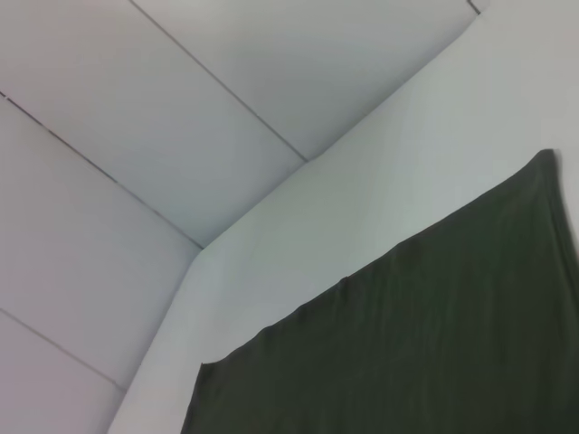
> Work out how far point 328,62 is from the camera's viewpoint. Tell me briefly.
36.3 inches, roughly.
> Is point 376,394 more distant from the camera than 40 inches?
No.
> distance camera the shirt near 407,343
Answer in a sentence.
I'd say 17.9 inches.
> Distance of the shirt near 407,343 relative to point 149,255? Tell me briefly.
Approximately 33.6 inches.
